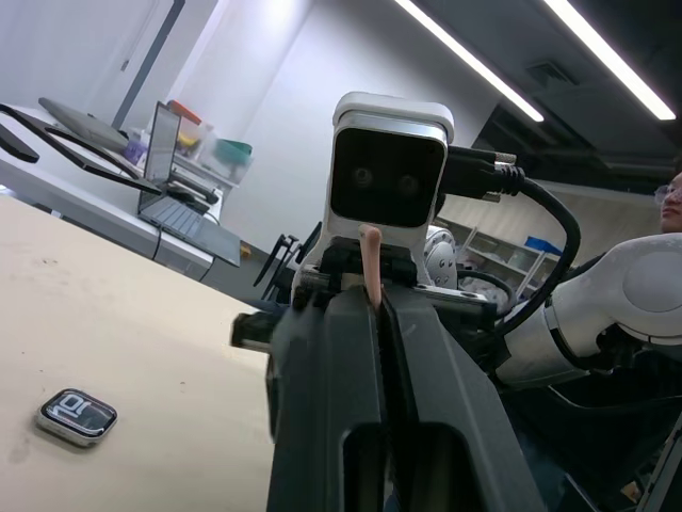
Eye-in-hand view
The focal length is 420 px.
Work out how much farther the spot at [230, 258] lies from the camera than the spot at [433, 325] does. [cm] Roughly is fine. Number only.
92
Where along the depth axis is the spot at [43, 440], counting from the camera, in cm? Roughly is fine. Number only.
24
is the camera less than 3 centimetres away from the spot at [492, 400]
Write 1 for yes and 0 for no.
0
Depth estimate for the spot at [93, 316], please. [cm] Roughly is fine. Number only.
39
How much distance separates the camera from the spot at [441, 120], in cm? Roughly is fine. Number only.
16
